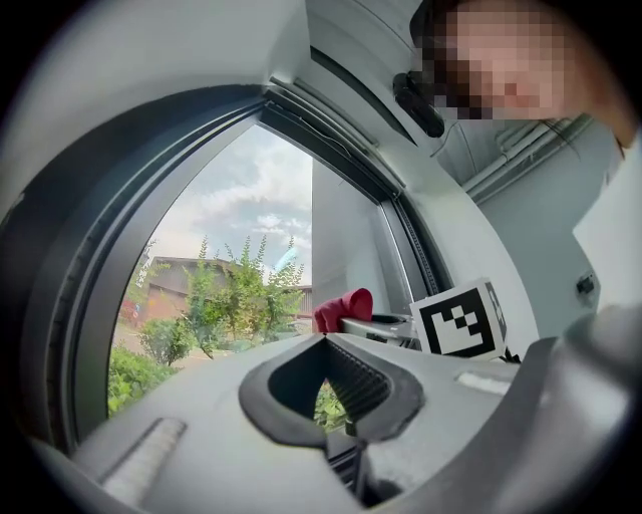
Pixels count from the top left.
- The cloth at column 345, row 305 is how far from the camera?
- Approx. 21.5 cm.
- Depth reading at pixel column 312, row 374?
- Approx. 8.6 cm.
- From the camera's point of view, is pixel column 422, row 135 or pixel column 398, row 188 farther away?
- Pixel column 422, row 135.
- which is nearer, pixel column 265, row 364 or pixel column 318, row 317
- Pixel column 265, row 364.
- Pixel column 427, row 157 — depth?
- Approx. 61.8 cm.
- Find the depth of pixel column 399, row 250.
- Approx. 56.6 cm.
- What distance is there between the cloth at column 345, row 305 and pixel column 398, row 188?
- Approx. 70.1 cm.
